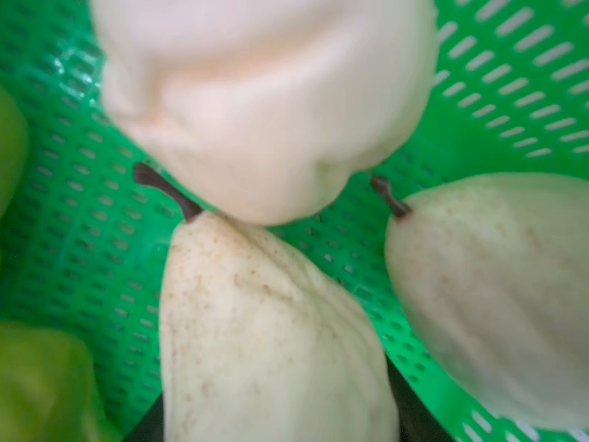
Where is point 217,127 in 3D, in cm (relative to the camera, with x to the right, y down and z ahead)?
(-1.3, -1.5, 4.1)

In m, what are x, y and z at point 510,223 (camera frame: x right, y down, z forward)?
(0.054, 0.001, 0.065)

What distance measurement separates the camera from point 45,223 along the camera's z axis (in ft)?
0.299

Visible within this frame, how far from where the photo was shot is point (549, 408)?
69 millimetres

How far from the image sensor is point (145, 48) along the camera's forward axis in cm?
3.8

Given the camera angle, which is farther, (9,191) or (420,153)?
(420,153)

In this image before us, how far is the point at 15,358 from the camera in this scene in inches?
2.63

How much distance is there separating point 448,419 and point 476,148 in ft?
0.392

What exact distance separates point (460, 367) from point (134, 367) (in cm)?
12.6

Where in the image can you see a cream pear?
(268, 325)

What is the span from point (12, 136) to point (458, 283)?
0.439 ft

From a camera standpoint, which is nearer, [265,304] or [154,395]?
[265,304]

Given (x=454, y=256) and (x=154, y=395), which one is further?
(x=154, y=395)

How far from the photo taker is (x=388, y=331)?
0.408 feet

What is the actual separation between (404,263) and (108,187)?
0.112 metres

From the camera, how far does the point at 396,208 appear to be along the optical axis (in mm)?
77

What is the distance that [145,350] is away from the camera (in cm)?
10.6

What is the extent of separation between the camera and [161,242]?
0.100m
